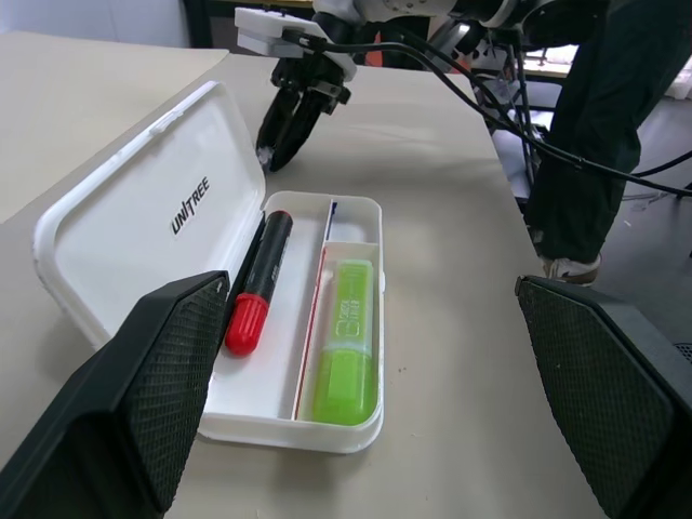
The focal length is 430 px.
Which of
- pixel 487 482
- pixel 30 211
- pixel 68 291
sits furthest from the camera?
pixel 30 211

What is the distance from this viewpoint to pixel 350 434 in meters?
0.162

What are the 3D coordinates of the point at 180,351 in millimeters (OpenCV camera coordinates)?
(-28, 15, 73)

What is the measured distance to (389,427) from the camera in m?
0.180

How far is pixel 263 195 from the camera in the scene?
0.987 feet

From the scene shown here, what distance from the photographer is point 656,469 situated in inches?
2.33

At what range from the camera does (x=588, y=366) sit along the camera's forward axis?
0.073 meters

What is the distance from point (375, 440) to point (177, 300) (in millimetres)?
127

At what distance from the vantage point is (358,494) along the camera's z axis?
15.7 centimetres

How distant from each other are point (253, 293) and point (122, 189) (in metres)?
0.082

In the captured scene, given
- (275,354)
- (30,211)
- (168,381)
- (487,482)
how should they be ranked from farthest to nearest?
(30,211) > (275,354) > (487,482) > (168,381)

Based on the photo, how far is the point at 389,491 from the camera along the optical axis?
0.519ft

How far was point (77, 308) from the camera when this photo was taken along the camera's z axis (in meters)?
0.130

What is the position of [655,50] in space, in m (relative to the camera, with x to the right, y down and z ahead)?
(0.623, -0.427, 0.840)

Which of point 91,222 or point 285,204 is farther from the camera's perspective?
point 285,204

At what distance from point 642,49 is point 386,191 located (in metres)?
0.850

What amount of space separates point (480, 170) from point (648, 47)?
752mm

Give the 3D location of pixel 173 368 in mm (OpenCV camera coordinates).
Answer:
(-28, 17, 70)

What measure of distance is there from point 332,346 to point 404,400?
0.040 m

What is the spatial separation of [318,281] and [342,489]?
4.34 inches

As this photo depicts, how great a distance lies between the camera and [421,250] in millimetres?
280

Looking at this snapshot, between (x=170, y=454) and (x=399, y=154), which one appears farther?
(x=399, y=154)
